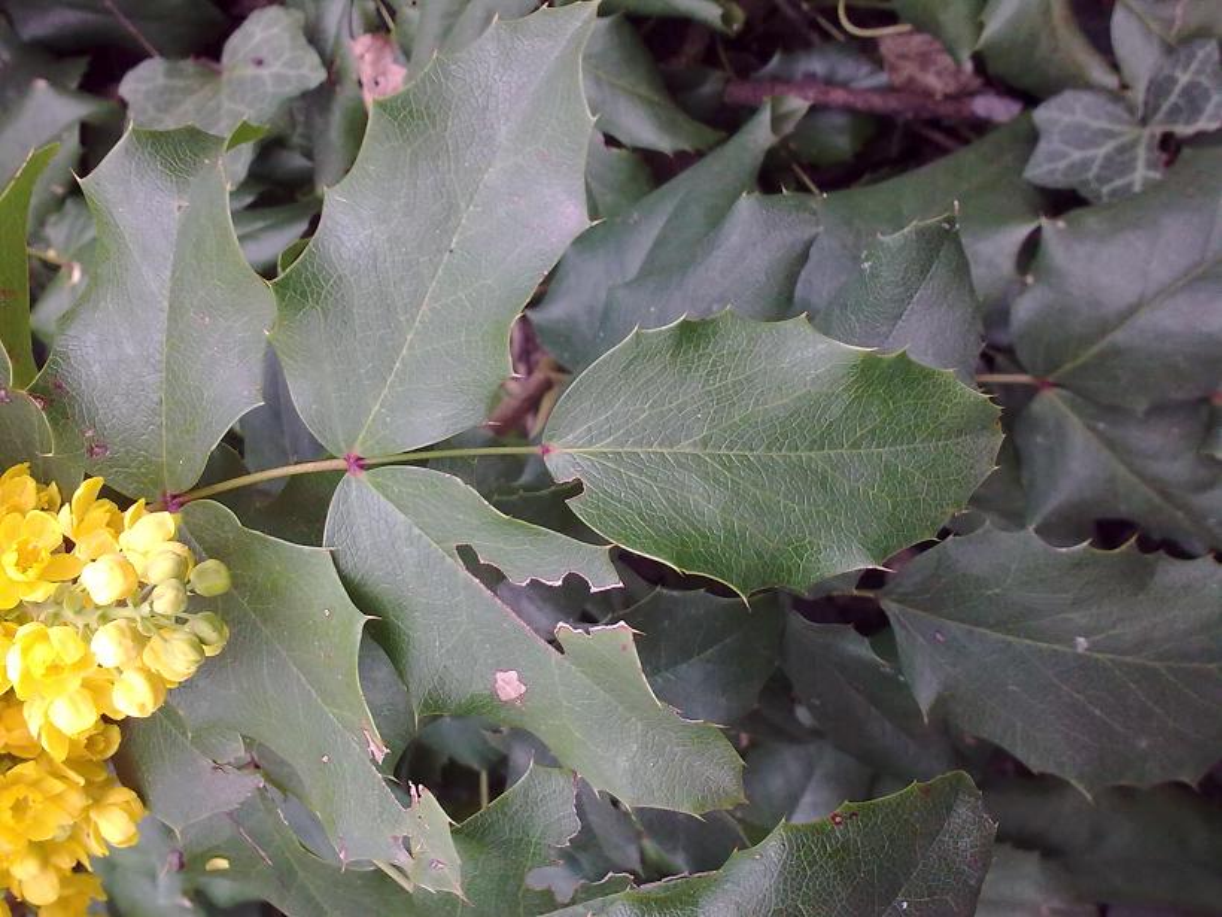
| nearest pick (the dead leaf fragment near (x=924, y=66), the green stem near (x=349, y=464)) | The green stem. |
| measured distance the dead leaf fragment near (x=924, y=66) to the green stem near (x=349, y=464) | 5.1 in. |
